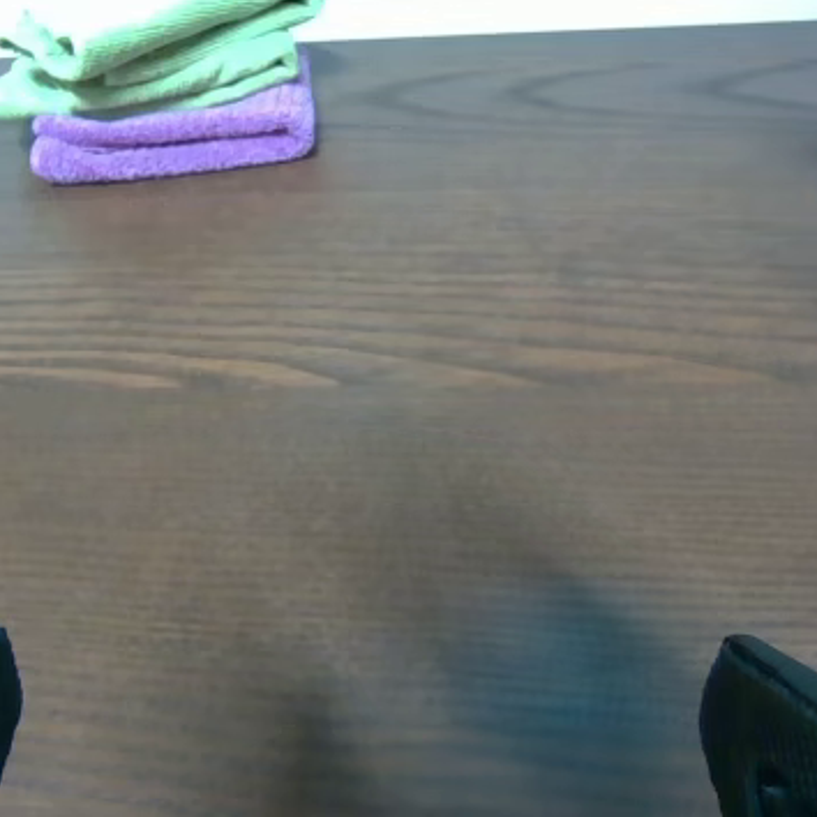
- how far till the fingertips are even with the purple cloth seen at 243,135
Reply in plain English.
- Counting only the direction the gripper points, the purple cloth seen at 243,135 is ahead of the jaw tips by 0.357 m.
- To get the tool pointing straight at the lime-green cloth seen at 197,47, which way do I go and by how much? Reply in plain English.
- To aim the arm at the lime-green cloth seen at 197,47, jog it 0.085 m to the left and 0.068 m up.
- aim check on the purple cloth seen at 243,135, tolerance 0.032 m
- no
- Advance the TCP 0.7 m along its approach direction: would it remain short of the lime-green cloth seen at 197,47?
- no
